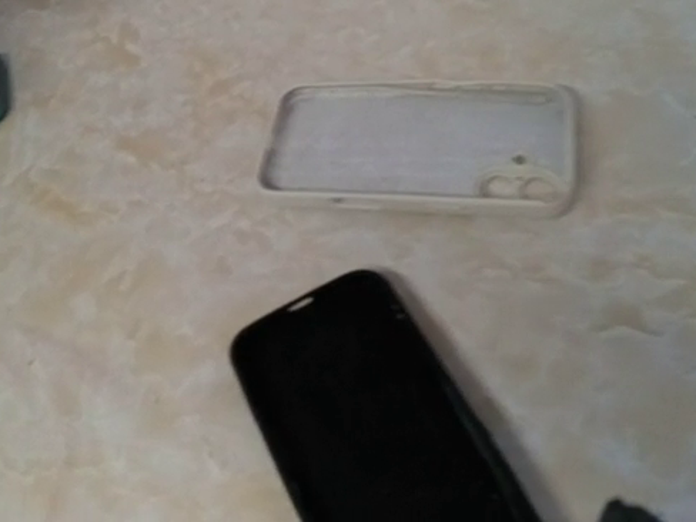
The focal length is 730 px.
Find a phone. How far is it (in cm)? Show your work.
Pixel: (372, 435)
Edge pixels: (285, 485), (455, 388)
Span in pixels = √((455 - 285)² + (485 - 388)²) = 196 px
Physical span ≈ 7.6 cm
Distance from the camera = focal length × physical span / span in pixels = 730 × 7.6 / 196 = 28.3 cm
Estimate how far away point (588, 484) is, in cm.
24.1
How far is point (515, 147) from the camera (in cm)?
33.7
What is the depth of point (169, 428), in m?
0.301
